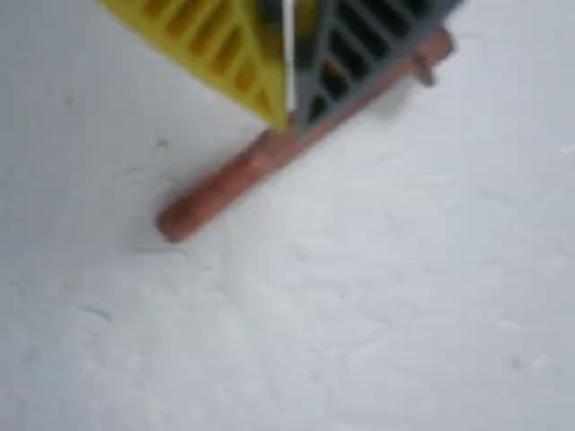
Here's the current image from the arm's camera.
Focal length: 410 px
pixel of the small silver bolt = small silver bolt not visible
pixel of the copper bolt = (x=234, y=180)
